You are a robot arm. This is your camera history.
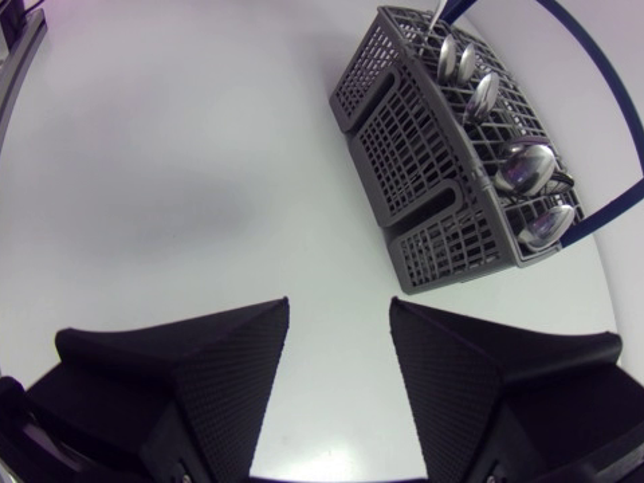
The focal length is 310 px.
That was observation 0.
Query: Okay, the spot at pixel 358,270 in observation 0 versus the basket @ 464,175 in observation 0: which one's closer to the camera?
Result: The basket @ 464,175 in observation 0.
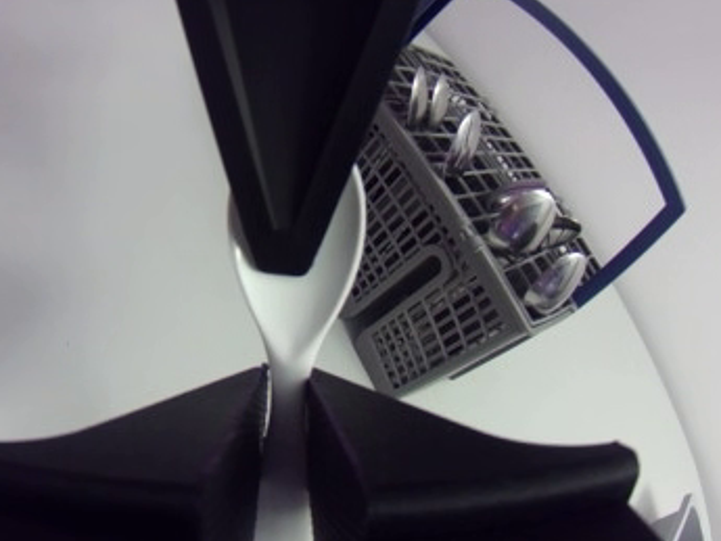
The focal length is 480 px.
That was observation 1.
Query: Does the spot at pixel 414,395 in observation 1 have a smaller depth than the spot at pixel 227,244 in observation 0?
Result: No.
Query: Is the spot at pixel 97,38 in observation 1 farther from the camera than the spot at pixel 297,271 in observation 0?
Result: Yes.
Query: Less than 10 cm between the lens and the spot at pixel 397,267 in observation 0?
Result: No.
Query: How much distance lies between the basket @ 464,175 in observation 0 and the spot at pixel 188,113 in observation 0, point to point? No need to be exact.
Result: 23 cm.
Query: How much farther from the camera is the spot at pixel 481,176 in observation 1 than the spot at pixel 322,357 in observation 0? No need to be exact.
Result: 7 cm.
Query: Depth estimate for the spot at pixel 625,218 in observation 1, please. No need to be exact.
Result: 65 cm.
